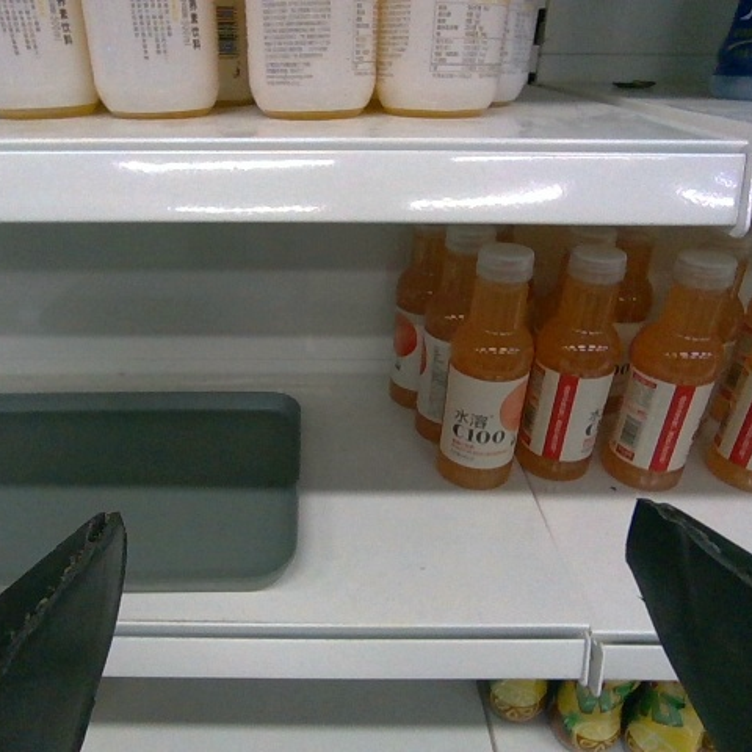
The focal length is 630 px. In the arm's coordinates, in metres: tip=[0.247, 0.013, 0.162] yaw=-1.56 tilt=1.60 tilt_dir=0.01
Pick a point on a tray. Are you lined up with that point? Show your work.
Tray: at (229, 508)
Going straight down, the gripper lands: below the image
Offset right in the image ≈ -0.082 m
Offset up in the image ≈ 0.305 m
Image right, in the arm's axes = (cos(yaw), sin(yaw)) = (cos(-1.56), sin(-1.56)) = (0.011, -1.000)
Image up, in the arm's axes = (-sin(yaw), cos(yaw)) = (1.000, 0.011)
Move = offset right × image right + offset up × image up = -0.082 × (0.011, -1.000) + 0.305 × (1.000, 0.011) = (0.304, 0.085) m
New position = tip + move = (0.247, 0.013) + (0.304, 0.085) = (0.551, 0.098) m
Distance to move = √(0.304² + 0.085²) = 0.316 m
Lined up (within 0.02 m)? 0.316 ≥ 0.02, so no
